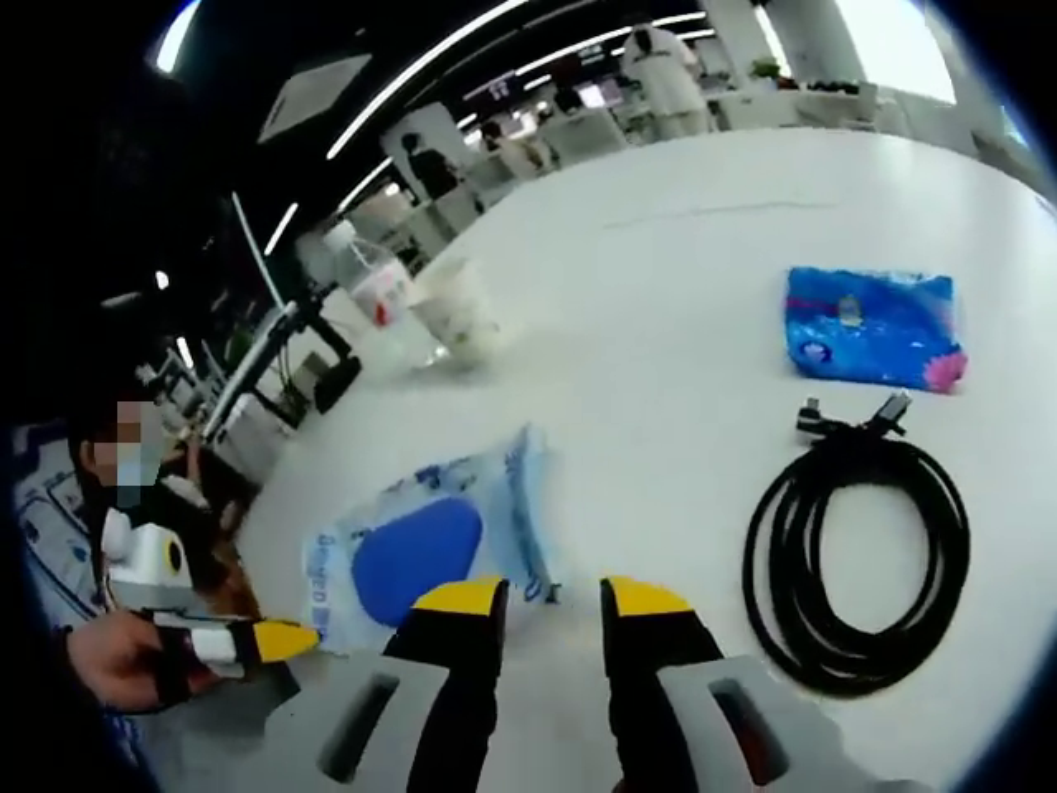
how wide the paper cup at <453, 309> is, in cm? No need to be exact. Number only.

5

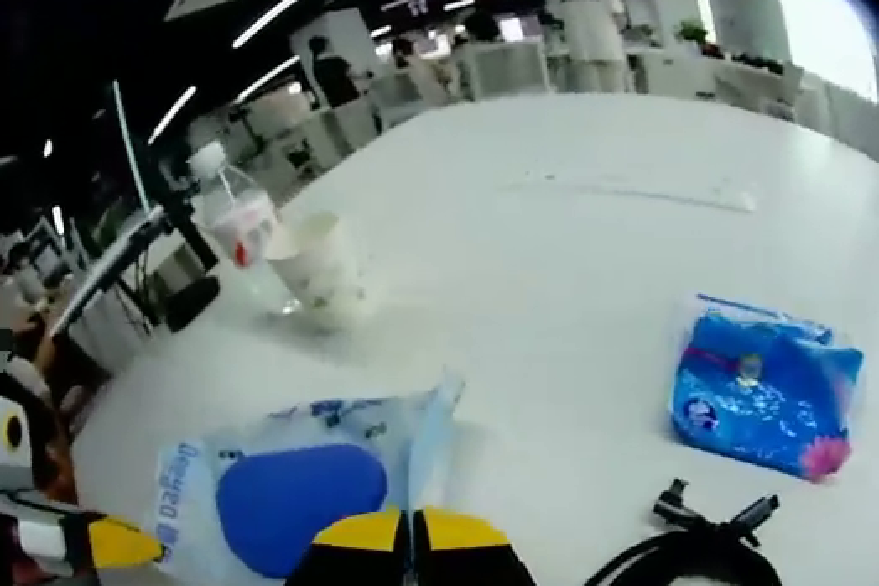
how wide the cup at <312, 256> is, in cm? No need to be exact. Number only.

5

